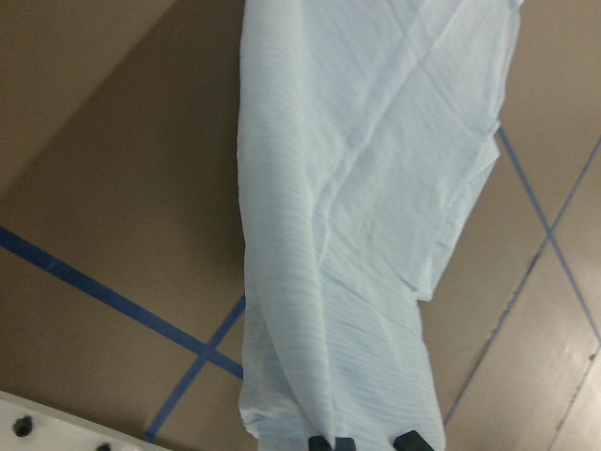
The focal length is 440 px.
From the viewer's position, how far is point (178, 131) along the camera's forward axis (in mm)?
272

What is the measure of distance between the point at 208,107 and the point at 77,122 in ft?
0.254

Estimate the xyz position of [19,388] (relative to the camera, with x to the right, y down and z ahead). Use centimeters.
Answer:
(-15.8, 9.0, 24.4)

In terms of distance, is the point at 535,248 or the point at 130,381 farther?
the point at 535,248

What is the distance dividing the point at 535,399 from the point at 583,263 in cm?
20.4

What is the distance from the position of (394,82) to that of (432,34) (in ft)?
0.202

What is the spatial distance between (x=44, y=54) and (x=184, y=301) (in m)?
0.163

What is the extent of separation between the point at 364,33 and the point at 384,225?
15.4 centimetres

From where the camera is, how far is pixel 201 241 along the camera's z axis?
291 millimetres

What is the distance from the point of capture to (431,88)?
38.5 cm

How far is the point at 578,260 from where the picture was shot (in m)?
0.613

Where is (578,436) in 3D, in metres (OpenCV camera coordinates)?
(0.454, 0.341, 0.708)

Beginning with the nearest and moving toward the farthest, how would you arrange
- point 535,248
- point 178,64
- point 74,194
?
1. point 74,194
2. point 178,64
3. point 535,248

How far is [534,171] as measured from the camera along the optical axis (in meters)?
0.512

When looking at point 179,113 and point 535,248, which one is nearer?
point 179,113

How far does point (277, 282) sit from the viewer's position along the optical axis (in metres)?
0.207

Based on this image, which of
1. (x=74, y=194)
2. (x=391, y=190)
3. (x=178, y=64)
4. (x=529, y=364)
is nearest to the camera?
(x=74, y=194)

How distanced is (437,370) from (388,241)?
0.183 meters

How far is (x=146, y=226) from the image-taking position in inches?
10.65

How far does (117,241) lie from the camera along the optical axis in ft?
0.861

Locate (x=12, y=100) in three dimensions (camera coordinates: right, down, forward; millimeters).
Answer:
(-148, -66, 224)

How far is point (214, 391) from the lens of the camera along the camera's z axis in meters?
0.314

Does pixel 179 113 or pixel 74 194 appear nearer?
pixel 74 194
